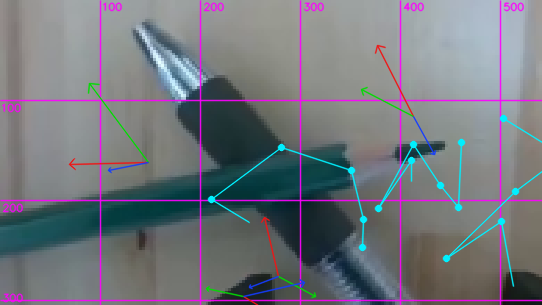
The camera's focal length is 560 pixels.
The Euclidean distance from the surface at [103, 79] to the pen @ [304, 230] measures 49 mm.
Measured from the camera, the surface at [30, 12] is 115 mm away.
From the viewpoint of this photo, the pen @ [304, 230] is 98 mm away.
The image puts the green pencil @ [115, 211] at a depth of 104 mm.
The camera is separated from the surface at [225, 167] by 101 mm.
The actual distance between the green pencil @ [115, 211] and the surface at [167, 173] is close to 13 mm.
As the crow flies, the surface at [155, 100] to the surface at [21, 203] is 34 mm.
